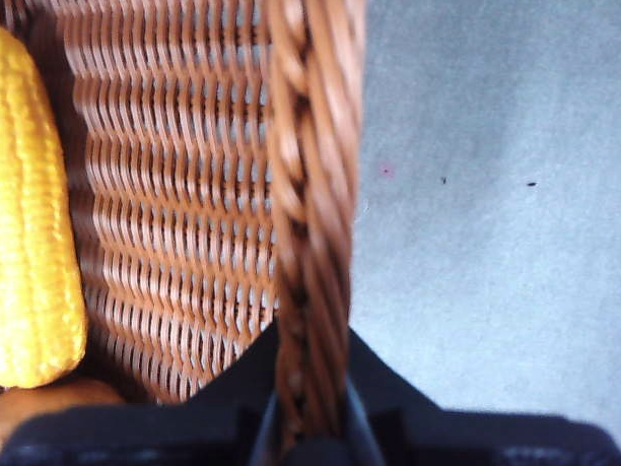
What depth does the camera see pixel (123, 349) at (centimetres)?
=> Around 20.5 centimetres
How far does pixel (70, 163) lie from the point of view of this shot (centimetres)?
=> Around 20.7 centimetres
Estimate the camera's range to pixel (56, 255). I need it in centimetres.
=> Around 19.5 centimetres
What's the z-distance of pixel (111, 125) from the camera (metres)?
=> Around 0.192 metres
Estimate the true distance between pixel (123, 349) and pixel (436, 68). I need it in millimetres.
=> Around 237 millimetres
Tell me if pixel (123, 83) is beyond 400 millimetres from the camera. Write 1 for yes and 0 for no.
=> 0
